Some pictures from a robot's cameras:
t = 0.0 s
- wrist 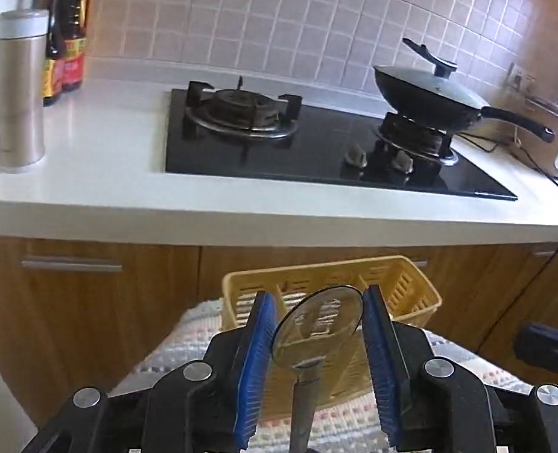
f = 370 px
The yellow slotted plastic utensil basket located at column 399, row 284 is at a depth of 35.5 centimetres.
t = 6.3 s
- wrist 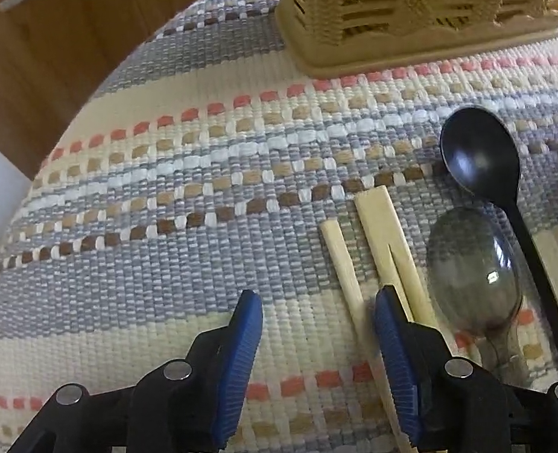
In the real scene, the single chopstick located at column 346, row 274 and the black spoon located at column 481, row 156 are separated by 7.0 centimetres, point to point.
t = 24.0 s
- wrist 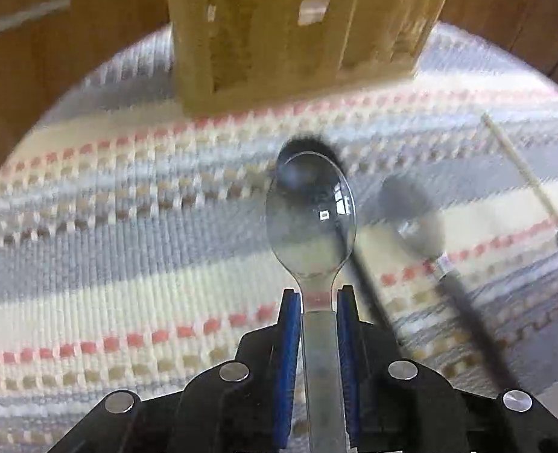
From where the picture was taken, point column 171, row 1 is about 16.1 centimetres away.
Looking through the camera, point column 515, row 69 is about 29.0 centimetres away.
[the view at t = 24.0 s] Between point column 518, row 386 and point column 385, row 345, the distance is 13.2 centimetres.
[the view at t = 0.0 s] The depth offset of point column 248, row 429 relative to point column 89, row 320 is -40.5 centimetres.
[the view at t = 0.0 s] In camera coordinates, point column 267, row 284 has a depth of 30.9 centimetres.
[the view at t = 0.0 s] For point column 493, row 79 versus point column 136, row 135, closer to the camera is point column 136, row 135.
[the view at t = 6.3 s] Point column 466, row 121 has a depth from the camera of 13.0 centimetres.
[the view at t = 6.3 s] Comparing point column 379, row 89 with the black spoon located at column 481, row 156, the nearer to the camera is the black spoon located at column 481, row 156.
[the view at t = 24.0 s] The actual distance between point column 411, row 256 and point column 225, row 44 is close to 15.3 centimetres.
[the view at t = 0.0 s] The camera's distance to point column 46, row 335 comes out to 48.2 centimetres.
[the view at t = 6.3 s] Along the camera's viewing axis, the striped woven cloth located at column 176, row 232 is 14.5 centimetres out.
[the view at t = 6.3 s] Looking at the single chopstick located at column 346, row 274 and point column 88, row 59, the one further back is point column 88, row 59.
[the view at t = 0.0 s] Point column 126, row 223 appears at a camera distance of 39.5 centimetres.
